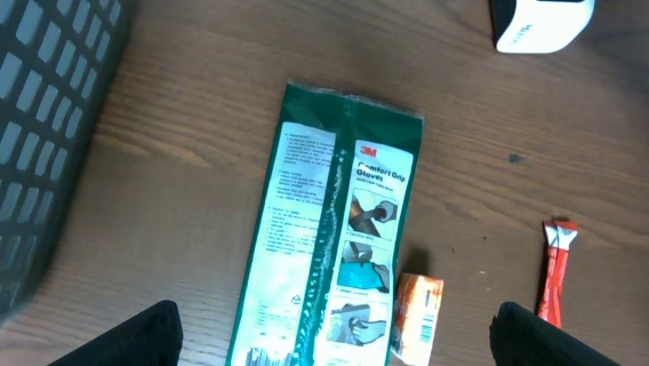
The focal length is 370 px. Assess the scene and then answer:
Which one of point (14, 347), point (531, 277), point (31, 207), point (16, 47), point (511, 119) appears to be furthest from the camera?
point (511, 119)

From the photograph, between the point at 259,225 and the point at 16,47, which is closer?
the point at 16,47

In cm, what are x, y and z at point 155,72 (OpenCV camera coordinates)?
(-17.1, -11.2, 38.1)

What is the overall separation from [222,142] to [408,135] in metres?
0.185

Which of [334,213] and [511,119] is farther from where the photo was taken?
[511,119]

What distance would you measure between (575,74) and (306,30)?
0.322 meters

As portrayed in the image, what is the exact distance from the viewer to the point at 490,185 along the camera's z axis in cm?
39.7

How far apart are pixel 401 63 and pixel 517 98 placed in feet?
0.460

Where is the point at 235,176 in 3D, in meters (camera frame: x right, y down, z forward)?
(-0.087, -0.006, 0.371)

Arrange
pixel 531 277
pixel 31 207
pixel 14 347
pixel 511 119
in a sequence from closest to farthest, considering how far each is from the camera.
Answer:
pixel 31 207
pixel 14 347
pixel 531 277
pixel 511 119

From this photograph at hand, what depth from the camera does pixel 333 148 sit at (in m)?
0.339

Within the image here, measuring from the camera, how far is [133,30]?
387 mm

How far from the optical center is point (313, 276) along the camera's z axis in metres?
0.315

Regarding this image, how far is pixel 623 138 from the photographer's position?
426 mm

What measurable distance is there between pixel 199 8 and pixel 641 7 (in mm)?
543

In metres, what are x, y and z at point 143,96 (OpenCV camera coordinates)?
(-0.181, -0.086, 0.376)

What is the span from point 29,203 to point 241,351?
196mm

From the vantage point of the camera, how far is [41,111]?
0.858 ft

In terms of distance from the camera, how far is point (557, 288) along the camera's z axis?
0.375m

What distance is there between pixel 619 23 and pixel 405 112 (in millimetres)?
314

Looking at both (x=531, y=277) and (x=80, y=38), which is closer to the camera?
(x=80, y=38)

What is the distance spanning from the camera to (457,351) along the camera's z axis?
362mm

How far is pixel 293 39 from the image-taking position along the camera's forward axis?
404 mm
